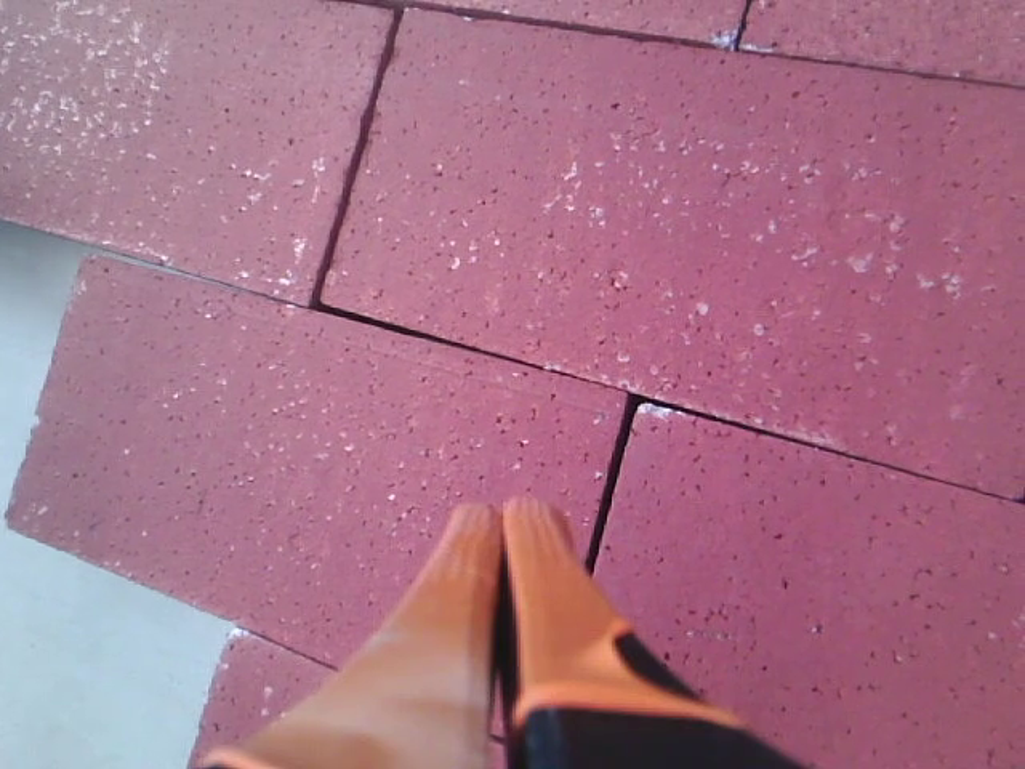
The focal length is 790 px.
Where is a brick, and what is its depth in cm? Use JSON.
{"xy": [763, 241], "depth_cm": 25.3}
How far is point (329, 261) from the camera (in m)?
0.300
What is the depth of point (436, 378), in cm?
28.1
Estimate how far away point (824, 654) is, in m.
0.233
